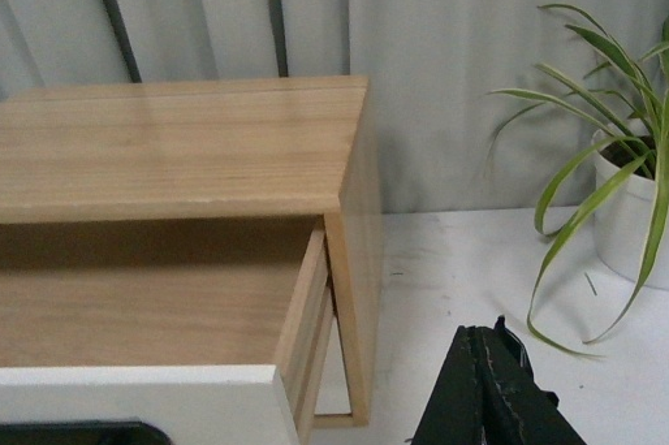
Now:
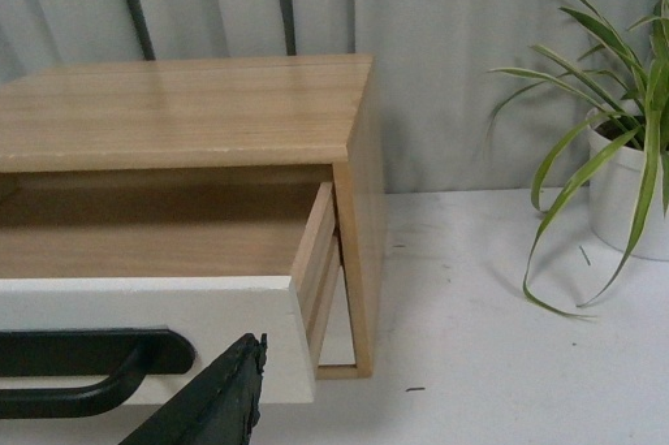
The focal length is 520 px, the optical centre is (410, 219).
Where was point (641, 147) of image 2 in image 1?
[651, 176]
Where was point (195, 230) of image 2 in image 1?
[180, 276]
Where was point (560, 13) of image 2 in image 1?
[565, 30]
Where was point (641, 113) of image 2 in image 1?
[648, 135]
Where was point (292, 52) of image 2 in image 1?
[283, 73]
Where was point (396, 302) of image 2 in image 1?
[394, 338]
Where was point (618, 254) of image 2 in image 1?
[628, 284]
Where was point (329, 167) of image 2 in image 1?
[321, 217]
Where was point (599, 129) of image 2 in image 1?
[605, 152]
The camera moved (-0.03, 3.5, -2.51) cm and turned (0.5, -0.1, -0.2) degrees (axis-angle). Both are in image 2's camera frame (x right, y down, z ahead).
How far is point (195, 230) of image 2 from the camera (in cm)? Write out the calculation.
In image 1: (180, 276)
Lens distortion: small
Without the rotation = (180, 276) rotated by (-0.5, 0.1, 0.2) degrees = (181, 280)
Shift in y = 280 - 230 = 50 px
Pixels from centre = 280 - 219 = 61 px
Depth = (focal length × move down - pixels from centre × move ahead) / shift = (520 × 3.5 - 61 × (-2.51)) / 50 = (1820 - (-153.11)) / 50 = 1973.11 / 50 = 39.5 cm
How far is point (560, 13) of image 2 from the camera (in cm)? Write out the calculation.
In image 1: (565, 30)
Lens distortion: small
Without the rotation = (565, 30) rotated by (-0.5, 0.1, 0.2) degrees = (566, 36)
Shift in y = 36 - 13 = 23 px
Pixels from centre = 36 - 219 = -183 px
Depth = (focal length × move down - pixels from centre × move ahead) / shift = (520 × 3.5 - (-183) × (-2.51)) / 23 = (1820 - 459.33) / 23 = 1360.67 / 23 = 59.2 cm
